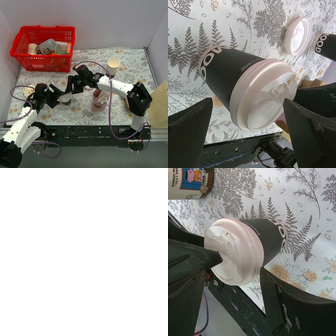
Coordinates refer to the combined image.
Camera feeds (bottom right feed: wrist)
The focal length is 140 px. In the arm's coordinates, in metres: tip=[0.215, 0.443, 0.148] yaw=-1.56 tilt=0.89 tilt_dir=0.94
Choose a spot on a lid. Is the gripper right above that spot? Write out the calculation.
Lid: at (235, 250)
Where the gripper would land: (235, 269)
Error right in the image ~ -0.001 m
Error up in the image ~ 0.022 m
Image right, in the arm's axes = (cos(yaw), sin(yaw)) = (cos(-1.56), sin(-1.56)) = (0.011, -1.000)
Image up, in the arm's axes = (-sin(yaw), cos(yaw)) = (1.000, 0.011)
Move = error right * image right + error up * image up = -0.001 * (0.011, -1.000) + 0.022 * (1.000, 0.011) = (0.022, 0.001) m
New position = tip + move = (0.215, 0.443) + (0.022, 0.001) = (0.237, 0.444) m
Distance to move = sqrt(0.022**2 + 0.001**2) = 0.022 m
Lined up (within 0.02 m)? 0.022 >= 0.02, so no
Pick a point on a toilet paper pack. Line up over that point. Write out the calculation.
Toilet paper pack: at (173, 182)
Where the gripper would land: (235, 269)
Error right in the image ~ -0.178 m
Error up in the image ~ 0.100 m
Image right, in the arm's axes = (cos(yaw), sin(yaw)) = (cos(-1.56), sin(-1.56)) = (0.011, -1.000)
Image up, in the arm's axes = (-sin(yaw), cos(yaw)) = (1.000, 0.011)
Move = error right * image right + error up * image up = -0.178 * (0.011, -1.000) + 0.100 * (1.000, 0.011) = (0.098, 0.179) m
New position = tip + move = (0.215, 0.443) + (0.098, 0.179) = (0.313, 0.622) m
Distance to move = sqrt(0.098**2 + 0.179**2) = 0.204 m
Lined up before moving (within 0.02 m)? 0.204 >= 0.02, so no
